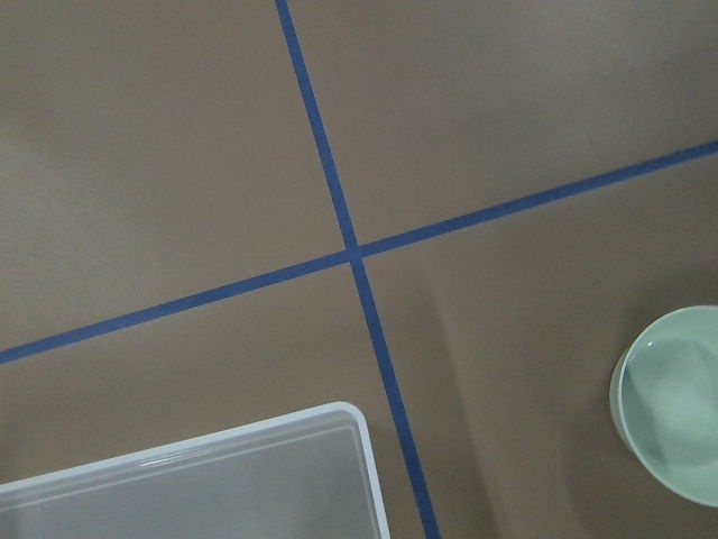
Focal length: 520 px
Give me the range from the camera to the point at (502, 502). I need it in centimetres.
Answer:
35.9 centimetres
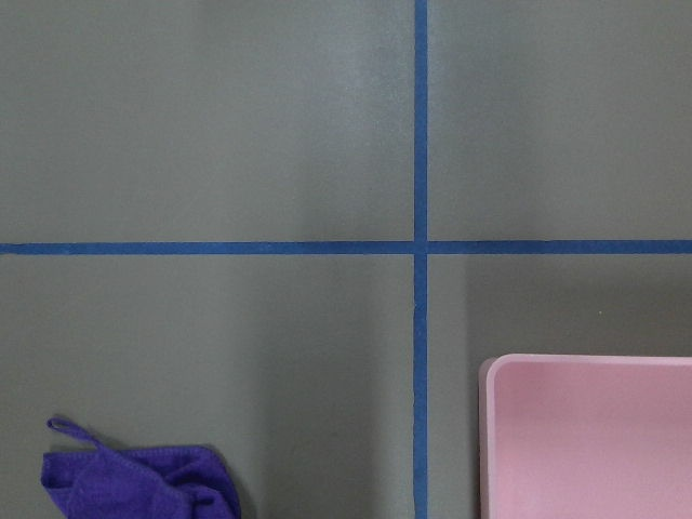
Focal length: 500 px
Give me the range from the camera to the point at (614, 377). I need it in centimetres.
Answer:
34.1 centimetres
